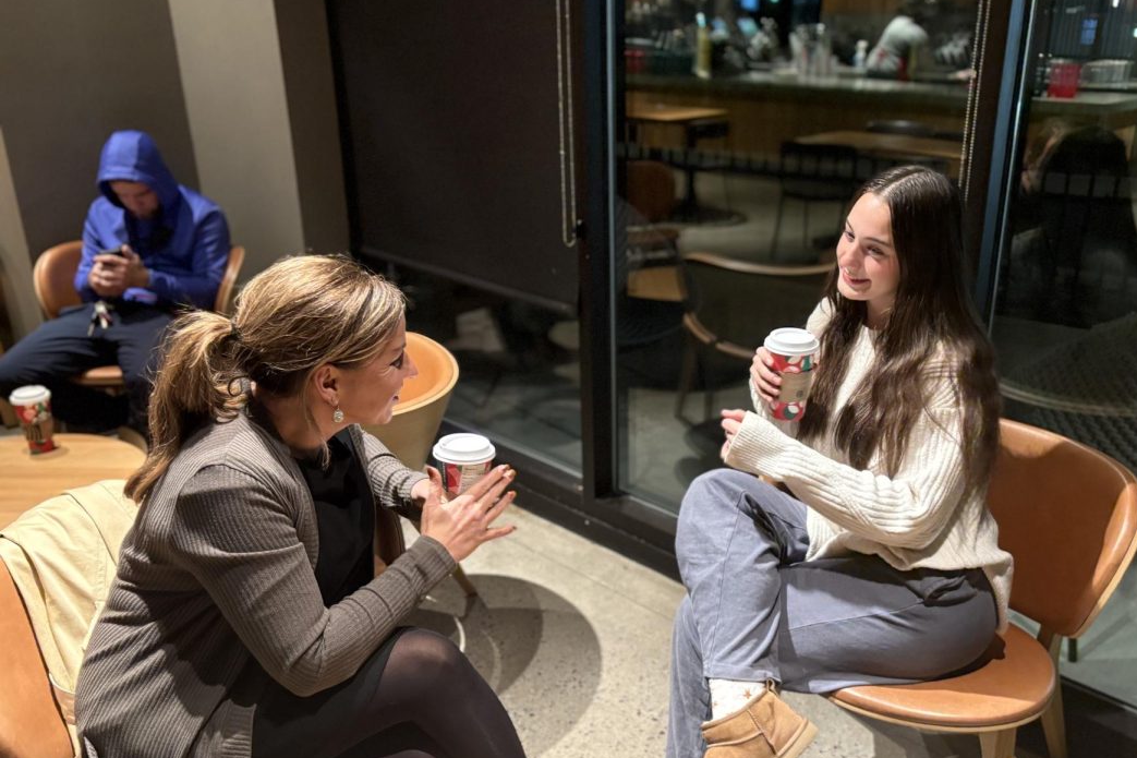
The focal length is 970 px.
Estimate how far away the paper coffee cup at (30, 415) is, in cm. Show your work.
Endpoints: (29, 385), (35, 455)
Real size ≈ 17.4 cm
Size in the image = √((35 - 29)² + (455 - 385)²) = 70 px
Distance from the camera = focal length · real size / size in the image = 970 · 17.4 / 70 = 241.1 cm
